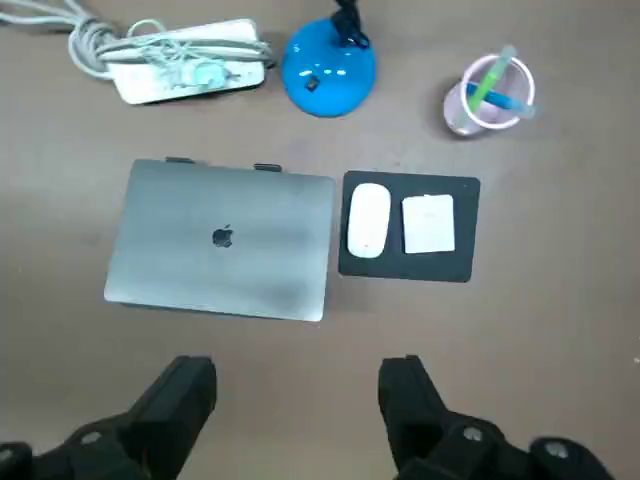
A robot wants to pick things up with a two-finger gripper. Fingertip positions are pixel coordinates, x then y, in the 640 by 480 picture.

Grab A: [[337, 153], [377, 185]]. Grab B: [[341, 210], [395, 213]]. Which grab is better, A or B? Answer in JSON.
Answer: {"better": "B", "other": "finger_hits_object"}

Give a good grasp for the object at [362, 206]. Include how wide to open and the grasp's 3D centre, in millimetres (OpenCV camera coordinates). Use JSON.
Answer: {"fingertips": [[342, 217], [393, 223]], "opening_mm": 78, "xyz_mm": [69, -36, 596]}

